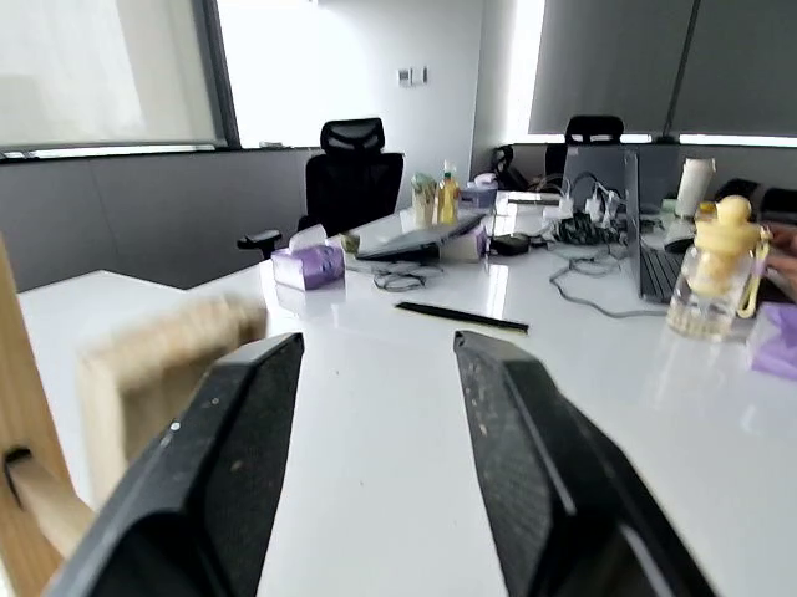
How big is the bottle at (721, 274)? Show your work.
True size ≈ 18.8 cm
Endpoints: (702, 337), (746, 199)
Size in the image = √((746 − 702)² + (337 − 199)²) = 145 px
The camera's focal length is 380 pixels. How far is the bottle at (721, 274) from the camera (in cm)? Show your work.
Distance = focal length × true size / size in the image = 380 × 18.8 / 145 = 49.3 cm
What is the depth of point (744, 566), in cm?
25.1
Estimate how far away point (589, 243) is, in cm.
96.5
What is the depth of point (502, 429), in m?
0.07
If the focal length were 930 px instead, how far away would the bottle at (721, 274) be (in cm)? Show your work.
Distance = focal length × true size / size in the image = 930 × 18.8 / 145 = 120.6 cm
